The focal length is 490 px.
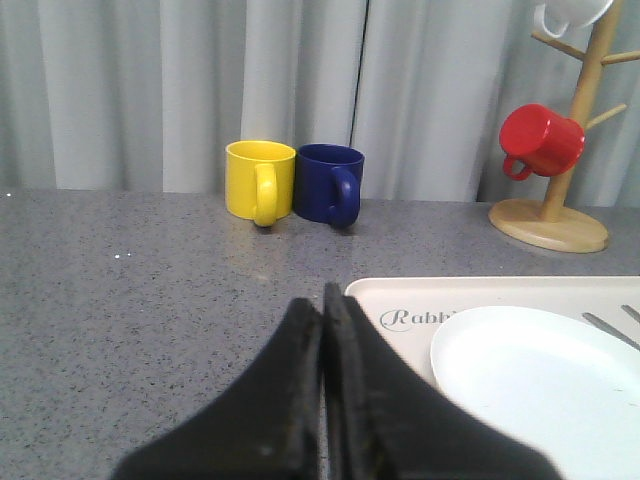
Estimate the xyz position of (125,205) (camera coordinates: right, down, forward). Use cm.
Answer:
(-24.5, -1.5, 61.9)

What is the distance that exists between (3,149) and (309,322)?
69.1 centimetres

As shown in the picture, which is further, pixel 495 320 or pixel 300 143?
pixel 300 143

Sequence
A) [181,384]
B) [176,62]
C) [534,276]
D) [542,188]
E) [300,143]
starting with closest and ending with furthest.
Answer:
[181,384]
[534,276]
[176,62]
[300,143]
[542,188]

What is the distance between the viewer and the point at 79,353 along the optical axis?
0.367 meters

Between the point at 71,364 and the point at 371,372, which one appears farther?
the point at 71,364

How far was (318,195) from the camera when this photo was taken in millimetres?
608

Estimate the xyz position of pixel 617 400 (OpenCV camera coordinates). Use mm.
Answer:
(222, 137, 370)

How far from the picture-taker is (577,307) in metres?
0.489

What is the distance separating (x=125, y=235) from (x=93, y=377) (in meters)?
0.227

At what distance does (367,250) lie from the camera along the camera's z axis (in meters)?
0.566

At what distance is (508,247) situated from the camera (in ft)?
1.987

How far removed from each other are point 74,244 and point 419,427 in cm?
52.8

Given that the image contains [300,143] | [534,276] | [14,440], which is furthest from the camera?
[300,143]

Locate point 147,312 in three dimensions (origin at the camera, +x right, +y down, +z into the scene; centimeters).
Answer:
(-14.8, 8.1, 41.9)

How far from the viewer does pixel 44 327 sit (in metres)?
0.391

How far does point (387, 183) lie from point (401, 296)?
27.4 centimetres

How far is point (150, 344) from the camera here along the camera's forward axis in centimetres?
38.2

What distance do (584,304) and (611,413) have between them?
159 millimetres

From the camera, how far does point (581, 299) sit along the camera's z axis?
50.4 centimetres

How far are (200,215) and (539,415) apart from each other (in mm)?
425

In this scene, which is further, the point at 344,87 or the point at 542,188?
the point at 542,188

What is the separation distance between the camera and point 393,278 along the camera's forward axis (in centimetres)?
48.5
